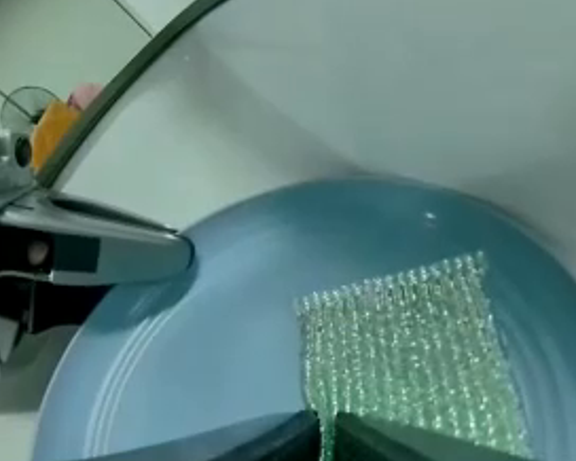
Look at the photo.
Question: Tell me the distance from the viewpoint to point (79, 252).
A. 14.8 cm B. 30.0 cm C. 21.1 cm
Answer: A

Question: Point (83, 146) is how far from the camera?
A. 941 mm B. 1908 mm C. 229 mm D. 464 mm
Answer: C

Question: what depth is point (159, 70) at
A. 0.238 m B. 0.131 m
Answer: A

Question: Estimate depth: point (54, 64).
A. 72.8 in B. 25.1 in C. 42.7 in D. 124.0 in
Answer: D

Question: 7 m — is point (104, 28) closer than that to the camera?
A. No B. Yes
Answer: B

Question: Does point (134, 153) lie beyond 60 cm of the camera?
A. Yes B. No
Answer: B

